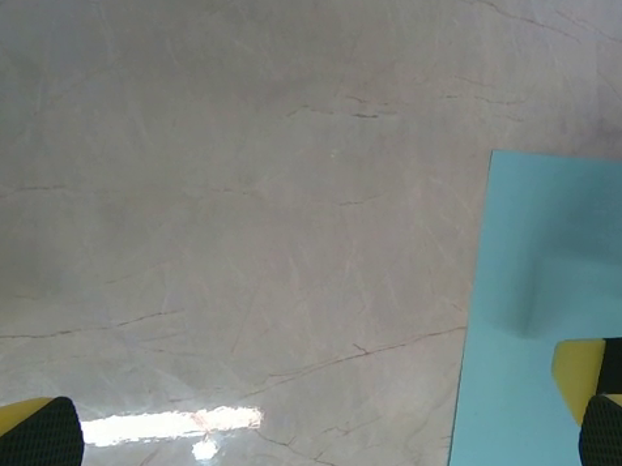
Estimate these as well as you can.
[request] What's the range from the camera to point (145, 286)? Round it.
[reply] 13 cm
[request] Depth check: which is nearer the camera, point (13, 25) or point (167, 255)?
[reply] point (13, 25)
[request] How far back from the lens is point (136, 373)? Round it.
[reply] 13 cm
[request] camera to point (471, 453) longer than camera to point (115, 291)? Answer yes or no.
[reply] yes
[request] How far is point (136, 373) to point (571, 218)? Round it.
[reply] 20 cm
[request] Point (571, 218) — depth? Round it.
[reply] 23 cm
